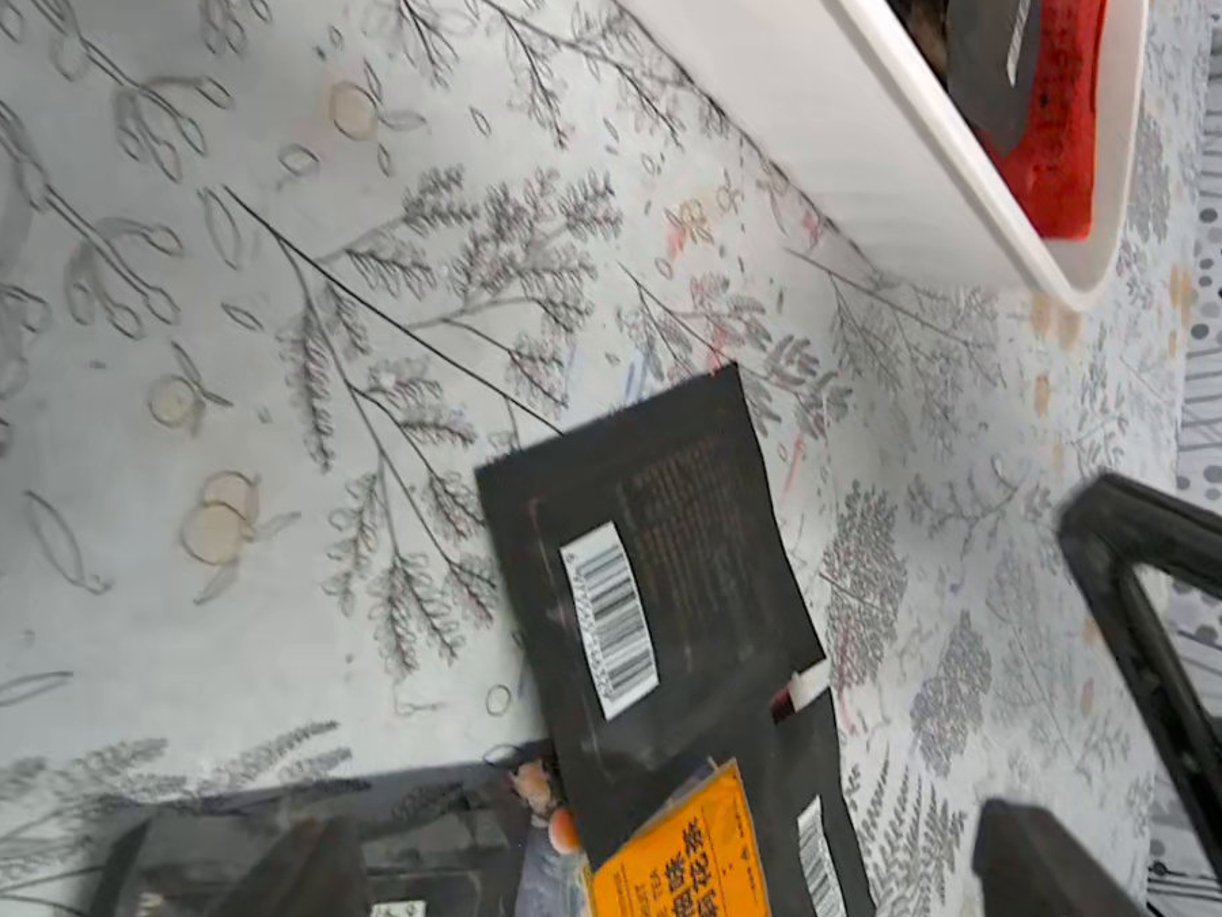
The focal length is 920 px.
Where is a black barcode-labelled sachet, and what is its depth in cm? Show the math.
Position in the image: (598, 559)
Opposite edges: (587, 532), (634, 703)
Apparent size = √((634 − 587)² + (703 − 532)²) = 177 px
Physical size ≈ 3.6 cm
Depth = focal length × physical size ÷ apparent size = 920 × 3.6 ÷ 177 = 18.7 cm
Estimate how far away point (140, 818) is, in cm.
13.5
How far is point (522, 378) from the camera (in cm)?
19.2
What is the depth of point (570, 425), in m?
0.203
